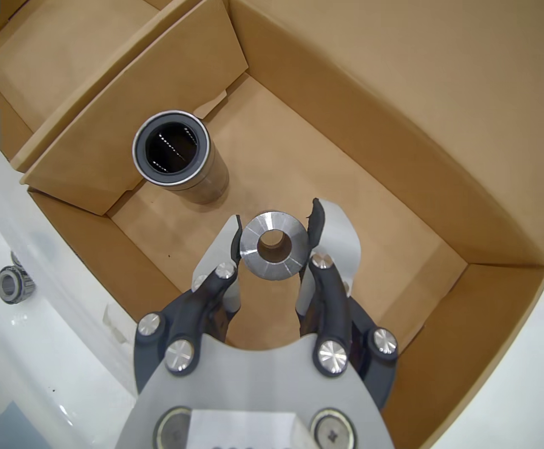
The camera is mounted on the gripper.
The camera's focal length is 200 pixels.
The estimated depth of the upright dark bearing sleeve at pixel <203, 185> from the camera is 5.7 inches.
Of the two, the point at <72, 215> and the point at <408, 11>, the one nearest the camera is the point at <408, 11>.
The steel bushing at pixel <293, 254> and the upright dark bearing sleeve at pixel <203, 185> sit about 3.2 inches from each other.
Measured from the camera, the steel bushing at pixel <293, 254> is 4.3 inches away.
Measured from the camera, the point at <98, 260> is 5.4 inches away.
The point at <148, 291> sits 6.0 inches from the camera.
The depth of the point at <132, 41> is 5.5 inches.
